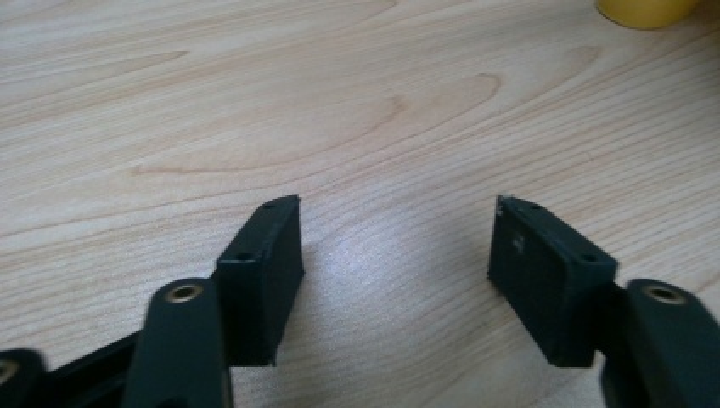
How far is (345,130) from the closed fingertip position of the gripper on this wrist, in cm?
4.4

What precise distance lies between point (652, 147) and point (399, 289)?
106mm

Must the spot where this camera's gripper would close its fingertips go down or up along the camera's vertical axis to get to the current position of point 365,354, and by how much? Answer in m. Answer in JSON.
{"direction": "down", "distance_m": 0.031}

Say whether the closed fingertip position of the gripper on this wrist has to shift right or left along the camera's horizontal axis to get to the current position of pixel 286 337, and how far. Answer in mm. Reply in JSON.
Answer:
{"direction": "left", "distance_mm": 30}

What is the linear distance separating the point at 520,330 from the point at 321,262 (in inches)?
2.27

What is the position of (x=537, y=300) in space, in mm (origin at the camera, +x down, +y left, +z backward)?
(19, -36, -74)

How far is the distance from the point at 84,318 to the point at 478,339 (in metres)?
0.107

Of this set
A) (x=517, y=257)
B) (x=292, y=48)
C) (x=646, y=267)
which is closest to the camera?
(x=517, y=257)

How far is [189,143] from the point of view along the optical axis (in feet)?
0.431

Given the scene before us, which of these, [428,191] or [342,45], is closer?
[428,191]

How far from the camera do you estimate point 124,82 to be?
0.483 feet

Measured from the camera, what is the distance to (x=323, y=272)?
0.351ft

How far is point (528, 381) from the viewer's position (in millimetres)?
92

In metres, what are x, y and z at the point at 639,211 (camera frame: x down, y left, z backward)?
(0.002, -0.089, -0.117)

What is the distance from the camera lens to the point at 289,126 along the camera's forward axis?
0.444ft

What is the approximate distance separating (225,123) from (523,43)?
130mm

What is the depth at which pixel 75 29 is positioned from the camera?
16.4cm

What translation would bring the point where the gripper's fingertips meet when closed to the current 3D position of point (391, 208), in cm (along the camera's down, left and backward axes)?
(-0.6, 0.0, -0.5)

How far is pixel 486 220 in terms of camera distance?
0.116 metres

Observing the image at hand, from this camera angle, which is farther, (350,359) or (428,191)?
(428,191)

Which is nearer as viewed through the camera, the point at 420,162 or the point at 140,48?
the point at 420,162

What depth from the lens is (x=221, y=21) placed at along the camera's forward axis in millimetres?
168

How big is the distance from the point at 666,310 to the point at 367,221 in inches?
2.95

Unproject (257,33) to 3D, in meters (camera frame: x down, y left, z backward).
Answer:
(-0.076, 0.046, -0.163)

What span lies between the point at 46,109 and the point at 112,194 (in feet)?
0.177

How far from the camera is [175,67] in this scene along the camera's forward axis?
152mm

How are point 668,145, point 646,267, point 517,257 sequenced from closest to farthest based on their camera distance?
point 517,257 < point 646,267 < point 668,145
